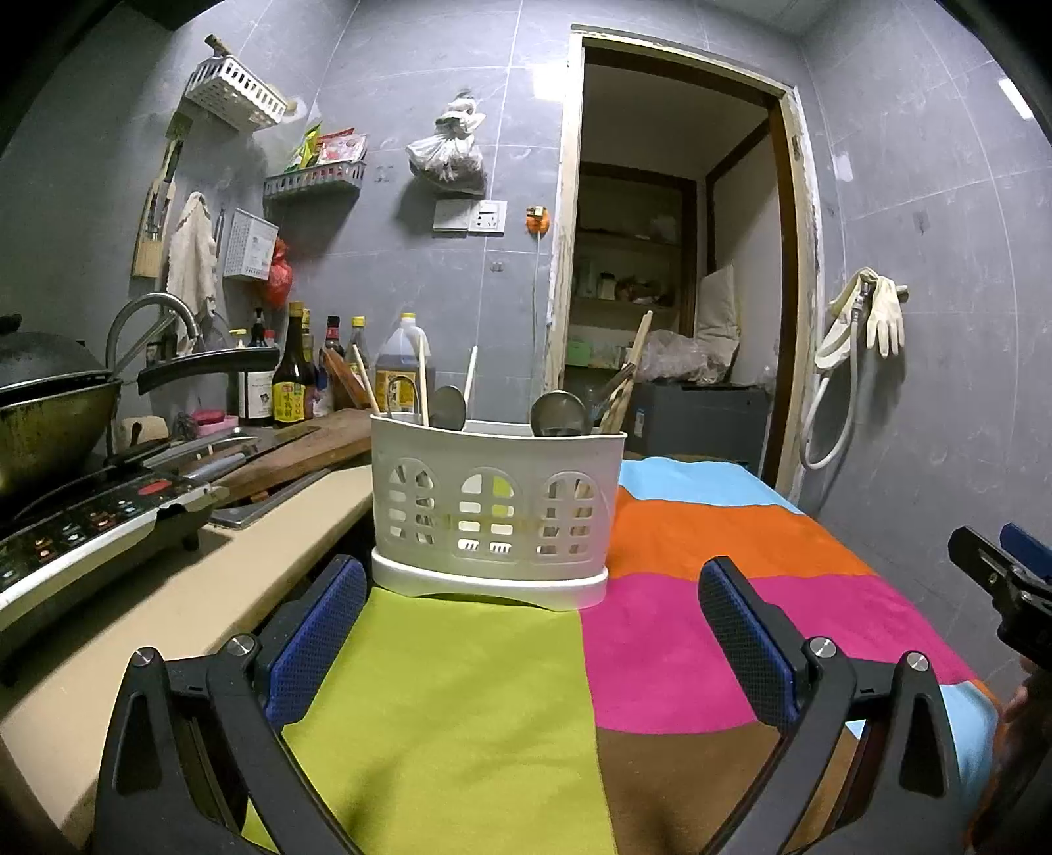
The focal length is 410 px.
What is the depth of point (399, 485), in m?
0.270
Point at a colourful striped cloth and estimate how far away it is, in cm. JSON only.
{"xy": [458, 725], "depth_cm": 16.0}
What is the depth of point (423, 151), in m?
0.720
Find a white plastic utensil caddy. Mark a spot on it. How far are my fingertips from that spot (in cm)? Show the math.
Where the fingertips would meet: at (527, 549), depth ≈ 13.1 cm
White plastic utensil caddy: at (491, 509), depth ≈ 26.4 cm
Forward = object depth - fingertip depth = 26.4 - 13.1 = 13.3 cm
Right of the fingertips ≈ -2.4 cm
Down from the fingertips ≈ 0.8 cm
Straight-line distance = sqrt(forward^2 + right^2 + down^2) = sqrt(13.3^2 + (-2.4)^2 + 0.8^2) = 13.5 cm
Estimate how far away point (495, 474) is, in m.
0.258
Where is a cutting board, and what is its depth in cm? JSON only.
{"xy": [341, 437], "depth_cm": 56.4}
